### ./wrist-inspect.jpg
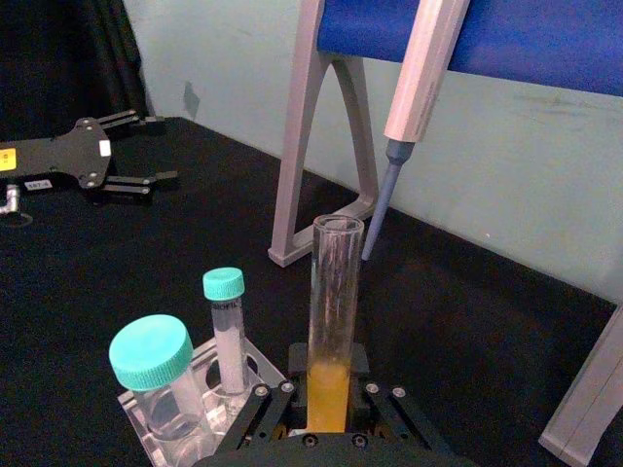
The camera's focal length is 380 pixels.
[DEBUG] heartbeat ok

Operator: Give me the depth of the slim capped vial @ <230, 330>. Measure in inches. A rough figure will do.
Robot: 8
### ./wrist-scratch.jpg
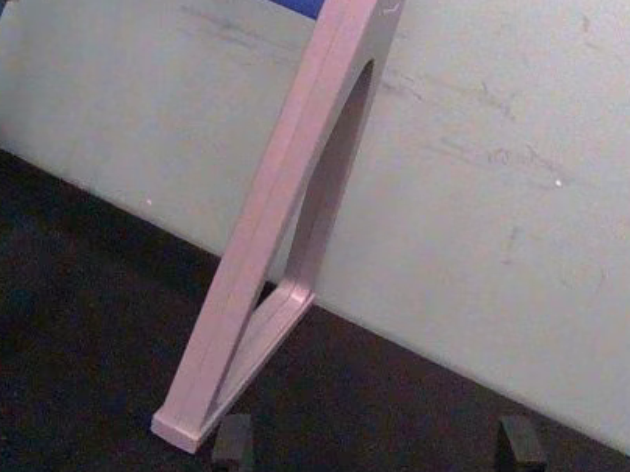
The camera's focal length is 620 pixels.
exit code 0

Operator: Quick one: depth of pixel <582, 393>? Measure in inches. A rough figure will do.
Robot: 16
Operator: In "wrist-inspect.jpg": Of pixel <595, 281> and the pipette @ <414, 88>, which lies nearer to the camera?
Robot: pipette @ <414, 88>
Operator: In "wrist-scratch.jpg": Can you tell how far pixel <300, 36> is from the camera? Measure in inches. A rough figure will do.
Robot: 16
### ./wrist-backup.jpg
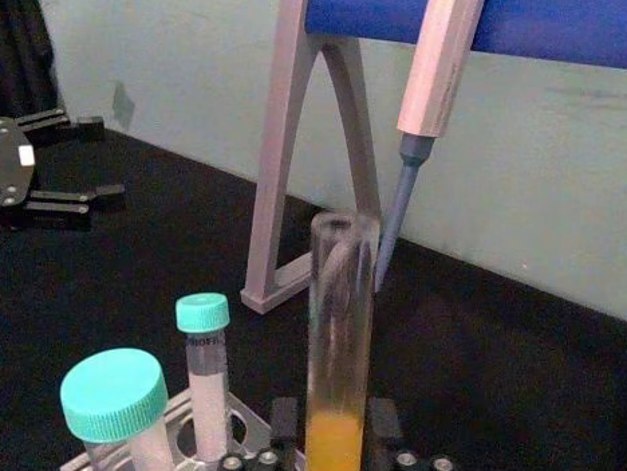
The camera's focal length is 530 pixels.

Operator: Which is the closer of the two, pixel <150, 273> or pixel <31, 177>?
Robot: pixel <31, 177>
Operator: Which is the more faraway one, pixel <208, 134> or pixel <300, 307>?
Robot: pixel <208, 134>
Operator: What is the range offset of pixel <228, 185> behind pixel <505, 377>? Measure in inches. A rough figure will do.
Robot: 11
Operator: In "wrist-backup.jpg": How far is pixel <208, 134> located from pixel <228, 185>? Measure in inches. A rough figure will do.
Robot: 4
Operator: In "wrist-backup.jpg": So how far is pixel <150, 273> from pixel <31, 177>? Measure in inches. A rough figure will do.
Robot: 6
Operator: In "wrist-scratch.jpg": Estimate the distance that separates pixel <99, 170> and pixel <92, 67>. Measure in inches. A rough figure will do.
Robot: 3
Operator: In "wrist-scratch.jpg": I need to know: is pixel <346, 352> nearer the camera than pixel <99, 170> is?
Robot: yes
